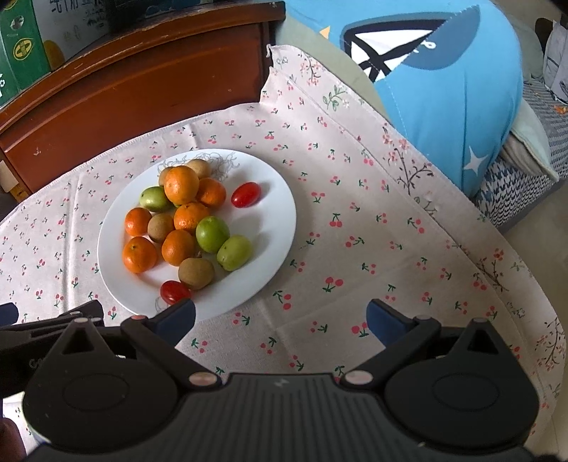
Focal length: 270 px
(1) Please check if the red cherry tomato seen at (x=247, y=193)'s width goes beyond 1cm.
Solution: yes
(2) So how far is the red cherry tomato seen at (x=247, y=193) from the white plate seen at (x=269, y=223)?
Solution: 3.7cm
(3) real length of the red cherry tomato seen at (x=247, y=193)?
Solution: 3.1cm
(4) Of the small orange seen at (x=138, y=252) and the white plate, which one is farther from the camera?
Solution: the white plate
